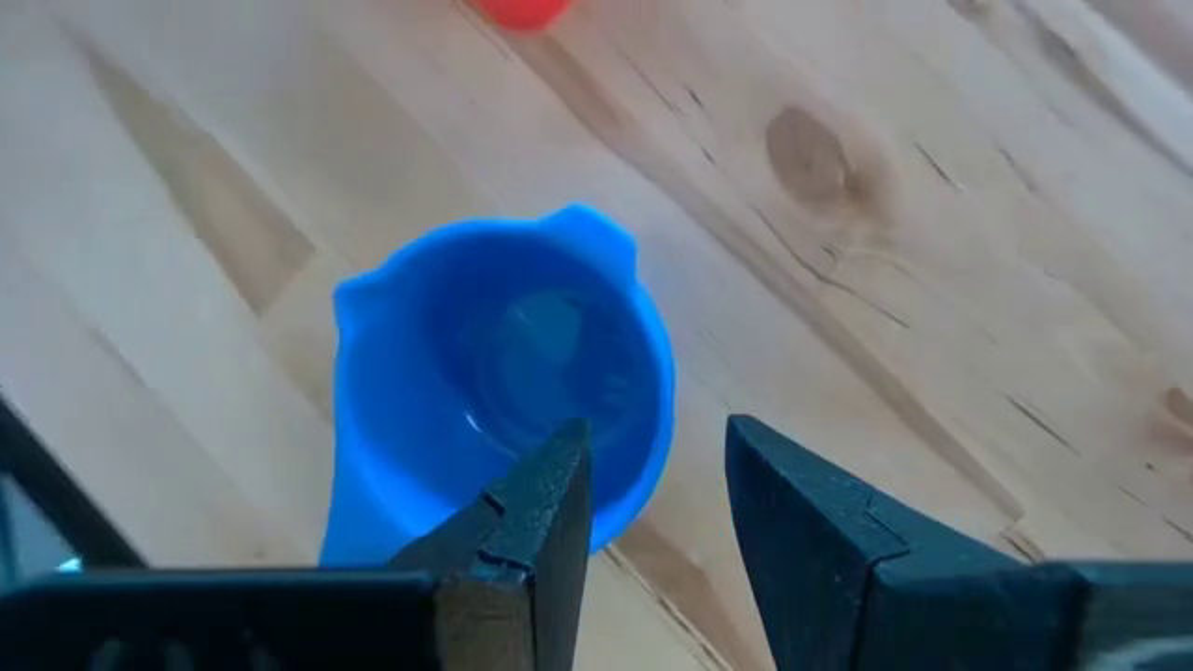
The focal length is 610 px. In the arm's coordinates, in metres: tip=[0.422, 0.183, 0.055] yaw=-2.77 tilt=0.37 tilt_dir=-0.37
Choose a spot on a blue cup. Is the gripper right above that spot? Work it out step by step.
Blue cup: at (504, 414)
Spot straight below the gripper: (705, 383)
Error right in the picture ≈ -0.057 m
Error up in the picture ≈ -0.010 m
Picture right, in the arm's axes = (cos(yaw), sin(yaw)) = (cos(-2.77), sin(-2.77)) = (-0.932, -0.363)
Picture up, in the arm's axes = (-sin(yaw), cos(yaw)) = (0.363, -0.932)
Move = error right × picture right + error up × picture up = -0.057 × (-0.932, -0.363) + (-0.010) × (0.363, -0.932) = (0.049, 0.030) m
New position = tip + move = (0.422, 0.183) + (0.049, 0.030) = (0.471, 0.213) m
Length of the move = √(0.049² + 0.030²) = 0.057 m
Lined up (within 0.02 m)? 0.057 ≥ 0.02, so no
